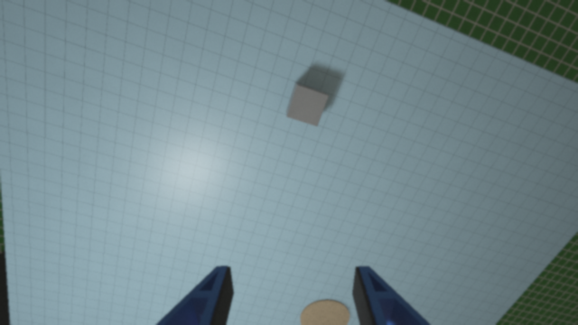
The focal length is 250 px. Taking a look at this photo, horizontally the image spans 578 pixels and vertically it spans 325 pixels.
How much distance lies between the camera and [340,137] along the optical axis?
381 millimetres

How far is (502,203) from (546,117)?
0.149m

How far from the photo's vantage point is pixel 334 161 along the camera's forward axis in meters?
0.395

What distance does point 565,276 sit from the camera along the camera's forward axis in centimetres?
159.4

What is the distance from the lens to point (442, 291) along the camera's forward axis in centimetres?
50.5

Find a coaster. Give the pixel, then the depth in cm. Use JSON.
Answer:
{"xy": [325, 313], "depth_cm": 51.1}

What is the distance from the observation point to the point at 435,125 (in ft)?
1.247

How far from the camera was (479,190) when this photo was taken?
0.424 m

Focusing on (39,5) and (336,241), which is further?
(336,241)

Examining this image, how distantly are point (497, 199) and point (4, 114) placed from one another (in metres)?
0.764

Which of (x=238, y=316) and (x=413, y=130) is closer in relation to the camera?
(x=413, y=130)

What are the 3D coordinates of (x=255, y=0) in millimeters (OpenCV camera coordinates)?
(-42, -200, 313)

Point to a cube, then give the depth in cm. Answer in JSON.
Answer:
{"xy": [306, 104], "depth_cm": 32.0}

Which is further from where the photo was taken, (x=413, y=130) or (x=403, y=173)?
(x=403, y=173)

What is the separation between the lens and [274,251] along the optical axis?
1.490ft

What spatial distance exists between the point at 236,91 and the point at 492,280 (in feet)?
1.958

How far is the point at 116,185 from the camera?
15.61 inches

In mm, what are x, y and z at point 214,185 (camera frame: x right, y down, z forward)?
(-118, 37, 403)

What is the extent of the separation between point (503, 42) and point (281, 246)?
130.0 centimetres
